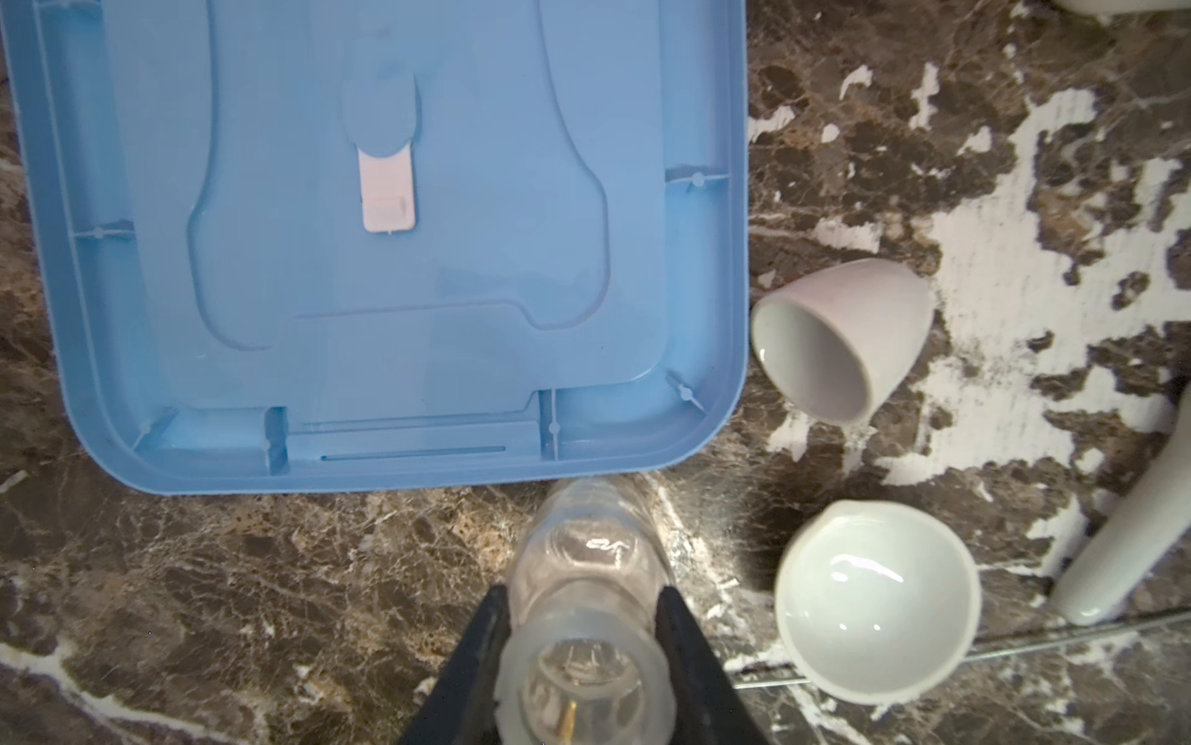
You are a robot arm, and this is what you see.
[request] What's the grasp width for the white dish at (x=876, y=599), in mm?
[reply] Approx. 67 mm.
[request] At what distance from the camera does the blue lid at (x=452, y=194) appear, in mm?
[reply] Approx. 152 mm.
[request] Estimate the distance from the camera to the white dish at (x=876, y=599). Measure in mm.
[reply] Approx. 145 mm.
